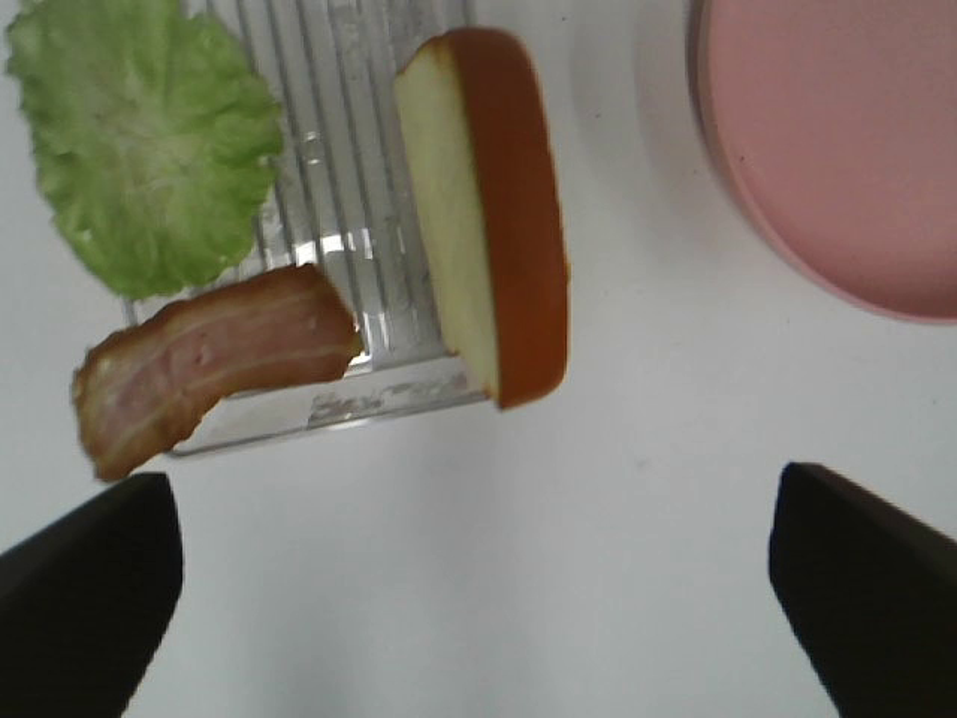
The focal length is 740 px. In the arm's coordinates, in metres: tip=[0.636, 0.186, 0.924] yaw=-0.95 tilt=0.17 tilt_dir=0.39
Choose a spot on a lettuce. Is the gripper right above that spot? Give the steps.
Lettuce: at (154, 120)
Where the gripper would land: (449, 322)
Error right in the image: about -0.109 m
Error up in the image: about 0.073 m
Image right, in the arm's axes = (cos(yaw), sin(yaw)) = (cos(-0.95), sin(-0.95)) = (0.582, -0.813)
Image up, in the arm's axes = (-sin(yaw), cos(yaw)) = (0.813, 0.582)
Move = error right * image right + error up * image up = -0.109 * (0.582, -0.813) + 0.073 * (0.813, 0.582) = (-0.004, 0.131) m
New position = tip + move = (0.636, 0.186) + (-0.004, 0.131) = (0.632, 0.317) m
Length of the move = sqrt((-0.004)^2 + 0.131^2) = 0.131 m
Lined up (within 0.02 m)? 0.131 >= 0.02, so no
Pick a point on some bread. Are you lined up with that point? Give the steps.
Bread: at (467, 90)
Where the gripper would land: (449, 322)
Error right in the image: about 0.001 m
Error up in the image: about 0.075 m
Image right, in the arm's axes = (cos(yaw), sin(yaw)) = (cos(-0.95), sin(-0.95)) = (0.582, -0.813)
Image up, in the arm's axes = (-sin(yaw), cos(yaw)) = (0.813, 0.582)
Move = error right * image right + error up * image up = 0.001 * (0.582, -0.813) + 0.075 * (0.813, 0.582) = (0.062, 0.043) m
New position = tip + move = (0.636, 0.186) + (0.062, 0.043) = (0.698, 0.229) m
Length of the move = sqrt(0.062^2 + 0.043^2) = 0.075 m
Lined up (within 0.02 m)? 0.075 >= 0.02, so no
